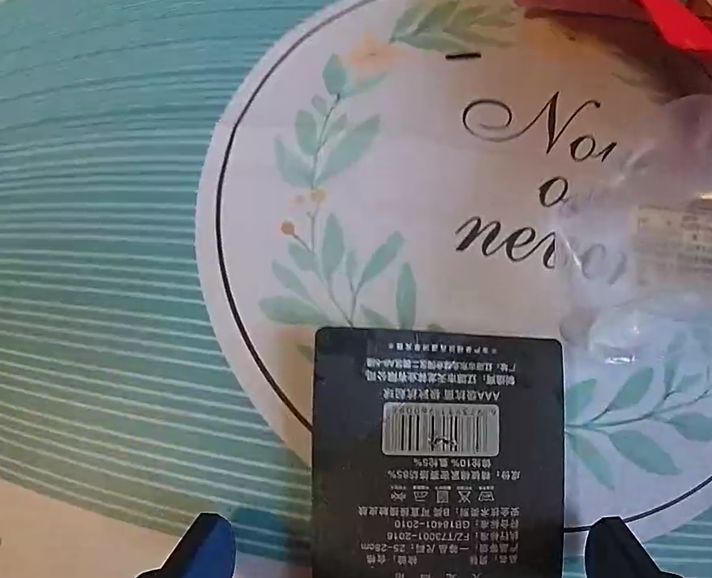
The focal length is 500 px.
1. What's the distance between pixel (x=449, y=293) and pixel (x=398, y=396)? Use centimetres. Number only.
3.2
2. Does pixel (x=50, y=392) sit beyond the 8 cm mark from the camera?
Yes.
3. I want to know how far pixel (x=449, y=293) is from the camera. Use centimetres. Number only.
12.4
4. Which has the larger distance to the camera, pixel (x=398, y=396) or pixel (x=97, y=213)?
pixel (x=97, y=213)
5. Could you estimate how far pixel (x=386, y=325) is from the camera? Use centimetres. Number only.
12.3
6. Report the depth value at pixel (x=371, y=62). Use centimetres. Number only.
14.9
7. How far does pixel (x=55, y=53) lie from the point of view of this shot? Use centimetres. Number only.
17.3
